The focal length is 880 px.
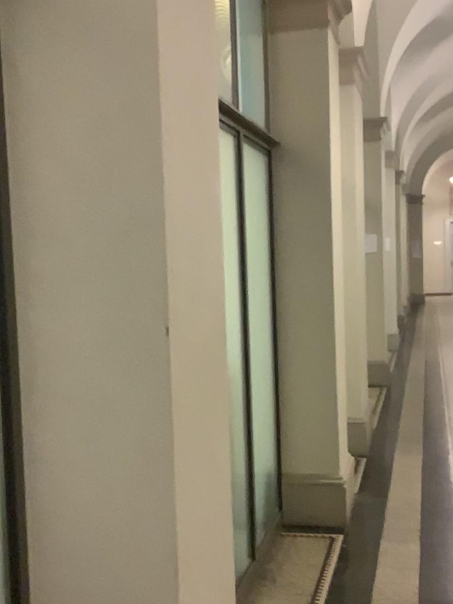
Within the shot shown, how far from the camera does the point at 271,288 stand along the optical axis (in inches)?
191

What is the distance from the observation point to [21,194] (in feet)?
5.93

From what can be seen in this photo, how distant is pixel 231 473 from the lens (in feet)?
8.95

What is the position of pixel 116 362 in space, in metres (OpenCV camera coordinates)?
(-0.23, 0.12, 1.80)

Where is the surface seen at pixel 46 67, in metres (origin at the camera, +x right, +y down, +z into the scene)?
(-0.37, -0.48, 1.79)

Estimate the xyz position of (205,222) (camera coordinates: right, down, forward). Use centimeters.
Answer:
(-4, -17, 190)

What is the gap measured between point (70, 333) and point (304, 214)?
3317 mm

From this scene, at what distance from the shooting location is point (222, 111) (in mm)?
3973

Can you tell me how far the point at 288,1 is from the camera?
4.83m

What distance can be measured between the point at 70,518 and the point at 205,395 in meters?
0.40

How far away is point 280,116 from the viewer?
480 cm

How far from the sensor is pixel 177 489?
1.81m

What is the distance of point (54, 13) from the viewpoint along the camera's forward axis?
1.78 meters

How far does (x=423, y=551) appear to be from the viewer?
4387mm
